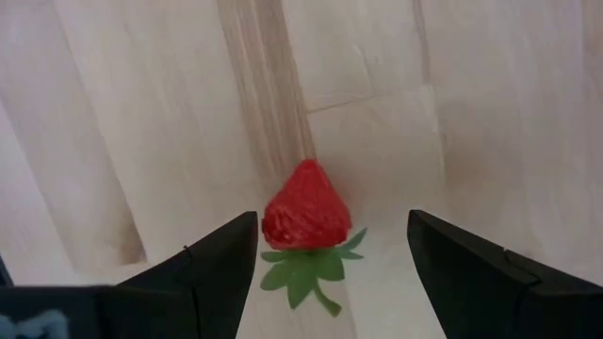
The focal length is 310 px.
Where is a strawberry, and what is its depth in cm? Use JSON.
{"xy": [305, 209], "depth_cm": 10.2}
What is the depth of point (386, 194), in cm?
12.0
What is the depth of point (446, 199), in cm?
11.6
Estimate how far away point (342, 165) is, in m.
0.120
